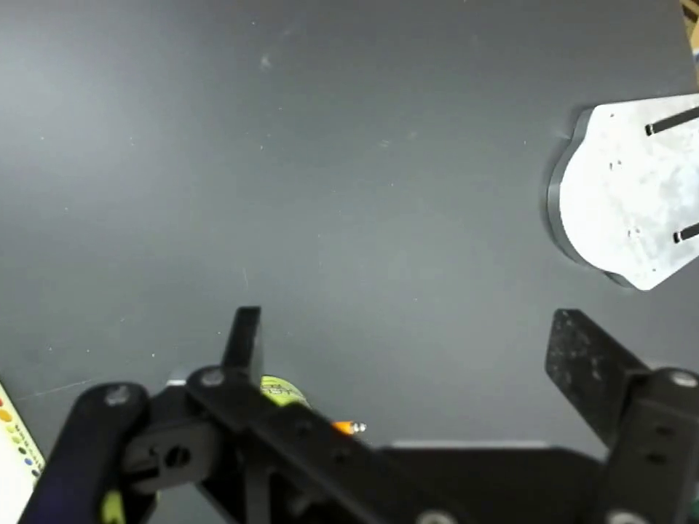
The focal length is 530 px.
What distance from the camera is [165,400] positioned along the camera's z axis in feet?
0.37

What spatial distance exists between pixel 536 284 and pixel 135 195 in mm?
391

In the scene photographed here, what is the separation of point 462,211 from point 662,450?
0.45m

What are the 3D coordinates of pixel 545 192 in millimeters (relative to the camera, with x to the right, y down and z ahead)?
(194, -69, 548)

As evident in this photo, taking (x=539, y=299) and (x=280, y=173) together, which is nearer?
(x=280, y=173)

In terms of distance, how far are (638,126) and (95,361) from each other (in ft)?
1.82

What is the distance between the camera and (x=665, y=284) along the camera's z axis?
59.6 centimetres

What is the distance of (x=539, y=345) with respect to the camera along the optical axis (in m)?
0.56

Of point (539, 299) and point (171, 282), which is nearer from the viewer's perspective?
point (171, 282)

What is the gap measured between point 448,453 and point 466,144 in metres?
0.46

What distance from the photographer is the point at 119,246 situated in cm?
43.6

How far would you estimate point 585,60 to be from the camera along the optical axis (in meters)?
0.55

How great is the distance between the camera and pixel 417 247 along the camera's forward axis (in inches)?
20.18

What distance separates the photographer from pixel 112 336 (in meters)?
0.44

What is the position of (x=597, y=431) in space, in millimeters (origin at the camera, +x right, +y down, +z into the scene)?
(63, 43, 141)

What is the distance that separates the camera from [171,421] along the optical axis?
10.8 centimetres

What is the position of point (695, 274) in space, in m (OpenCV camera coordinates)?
(0.371, 0.013, 0.606)

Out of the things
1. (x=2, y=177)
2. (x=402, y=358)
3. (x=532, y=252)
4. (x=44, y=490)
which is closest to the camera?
(x=44, y=490)

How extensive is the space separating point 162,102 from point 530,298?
0.39 metres

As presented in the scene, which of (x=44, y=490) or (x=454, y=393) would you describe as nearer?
(x=44, y=490)

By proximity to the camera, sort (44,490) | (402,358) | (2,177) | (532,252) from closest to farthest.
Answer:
(44,490)
(2,177)
(402,358)
(532,252)

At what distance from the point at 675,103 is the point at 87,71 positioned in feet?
1.83

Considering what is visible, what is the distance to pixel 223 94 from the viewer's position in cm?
45.5
